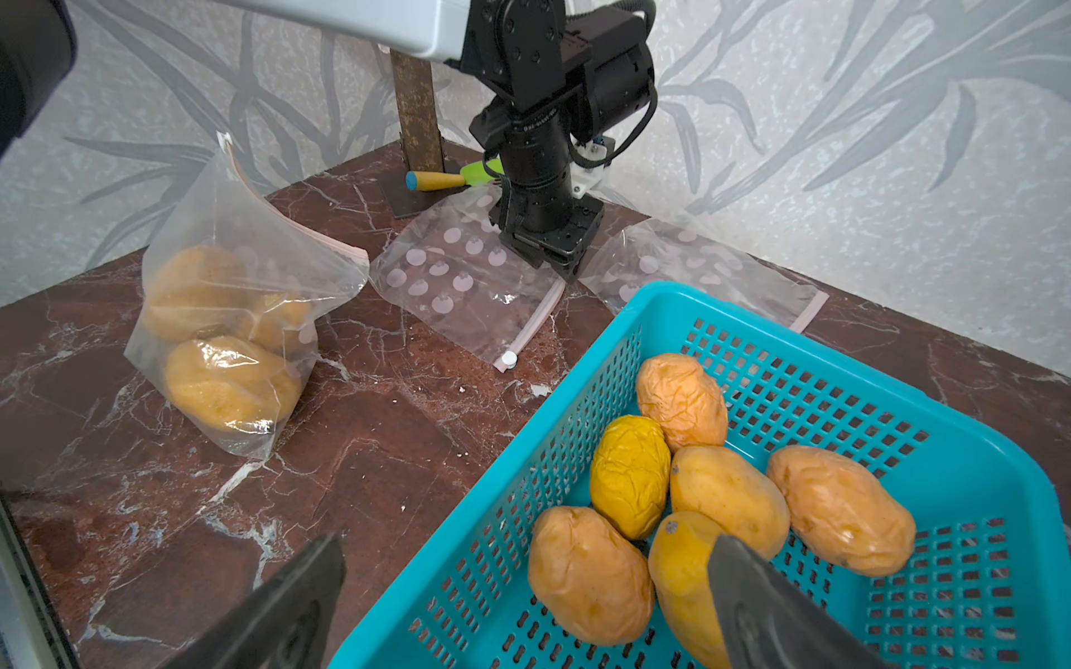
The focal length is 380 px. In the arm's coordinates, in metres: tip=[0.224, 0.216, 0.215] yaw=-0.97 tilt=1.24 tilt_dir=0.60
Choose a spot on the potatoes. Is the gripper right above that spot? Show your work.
Potatoes: at (724, 498)
Going straight down, the gripper lands at: (520, 663)
Gap right in the picture ~ 0.136 m
Gap up in the picture ~ 0.078 m
Picture right, in the arm's axes = (cos(yaw), sin(yaw)) = (cos(-0.97), sin(-0.97)) = (0.565, -0.825)
Picture up, in the arm's axes = (-sin(yaw), cos(yaw)) = (0.825, 0.565)
Move = gap right * picture right + gap up * picture up = 0.136 * (0.565, -0.825) + 0.078 * (0.825, 0.565) = (0.141, -0.068) m
Goal = tip + move = (0.224, 0.216) + (0.141, -0.068) = (0.365, 0.148) m
Distance to move = sqrt(0.141**2 + (-0.068)**2) = 0.157 m
Lined up (within 0.02 m)? 0.157 >= 0.02, so no
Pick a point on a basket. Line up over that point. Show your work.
Basket: at (811, 360)
Going straight down, the gripper lands at: (520, 663)
Gap right in the picture ~ 0.216 m
Gap up in the picture ~ 0.160 m
Picture right, in the arm's axes = (cos(yaw), sin(yaw)) = (cos(-0.97), sin(-0.97)) = (0.565, -0.825)
Picture up, in the arm's axes = (-sin(yaw), cos(yaw)) = (0.825, 0.565)
Move = gap right * picture right + gap up * picture up = 0.216 * (0.565, -0.825) + 0.160 * (0.825, 0.565) = (0.254, -0.088) m
Goal = tip + move = (0.224, 0.216) + (0.254, -0.088) = (0.478, 0.128) m
Distance to move = sqrt(0.254**2 + (-0.088)**2) = 0.269 m
Lined up before moving (within 0.02 m)? 0.269 >= 0.02, so no
